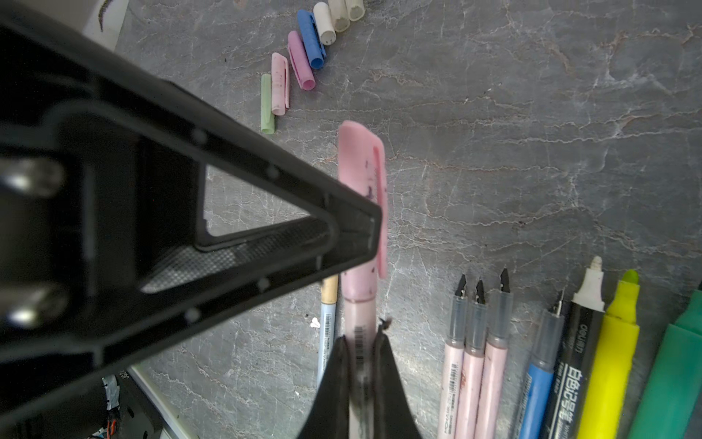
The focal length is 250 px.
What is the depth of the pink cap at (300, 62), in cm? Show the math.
True size ≈ 6.1 cm
Edges: (290, 32), (309, 90)
Size in the image = √((309 − 290)² + (90 − 32)²) = 61 px
Depth = focal length × true size ÷ size in the image = 250 × 6.1 ÷ 61 = 25.0 cm
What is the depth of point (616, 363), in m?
0.127
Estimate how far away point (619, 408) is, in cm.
12.6
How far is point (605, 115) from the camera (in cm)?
15.0
